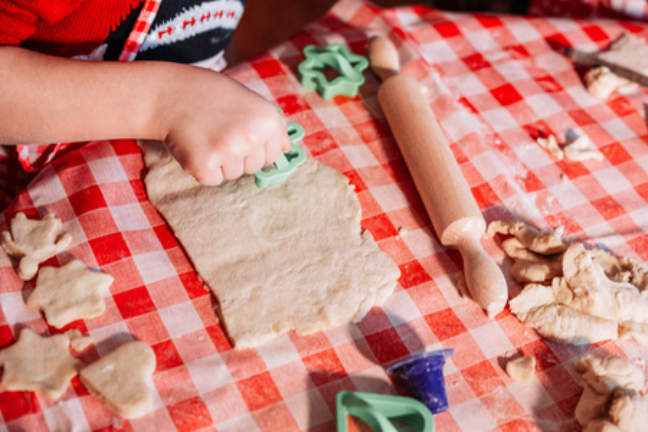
Tell me if the rolled out dough @ (275, 246) would slide into a 37 cm opening without touching the sides.
Yep.
gripper aperture needed for the plastic cookie cutter @ (334, 62) (cm)? Number only.
6.9
what is distance of the rolled out dough @ (275, 246) to the camera
Use cm. Number only.
80.9
How wide should I open the fingers to get around the wooden rolling pin (cm)? Number only.
4.1
Compute the real length of the snowflake shaped dough @ (69, 293). Use cm. Number only.
7.1
